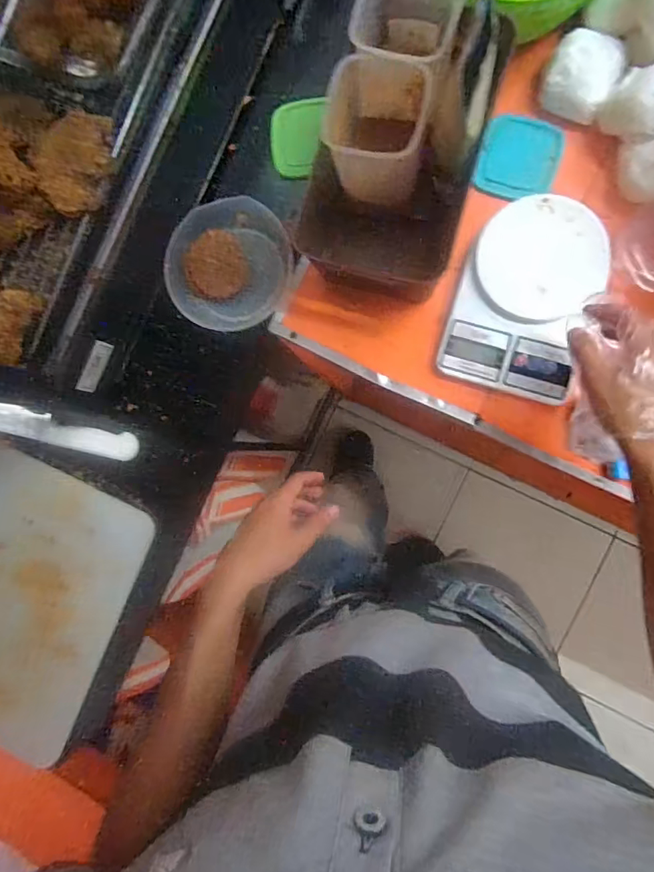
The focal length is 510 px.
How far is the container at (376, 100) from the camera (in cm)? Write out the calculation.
Endpoints: (376, 55), (376, 206)
Physical size ≈ 15.3 cm
Apparent size = 206 - 55 = 151 px
Distance = focal length · physical size / apparent size = 510 · 15.3 / 151 = 51.7 cm
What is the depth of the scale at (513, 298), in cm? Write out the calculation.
Endpoints: (562, 196), (496, 390)
Physical size ≈ 23.2 cm
Apparent size = √((562 - 496)² + (390 - 196)²) = 205 px
Distance = focal length · physical size / apparent size = 510 · 23.2 / 205 = 57.7 cm
